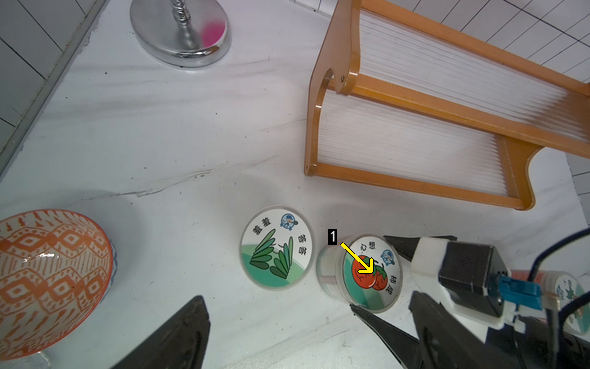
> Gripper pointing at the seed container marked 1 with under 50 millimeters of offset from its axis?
No.
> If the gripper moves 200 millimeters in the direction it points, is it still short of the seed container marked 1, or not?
No.
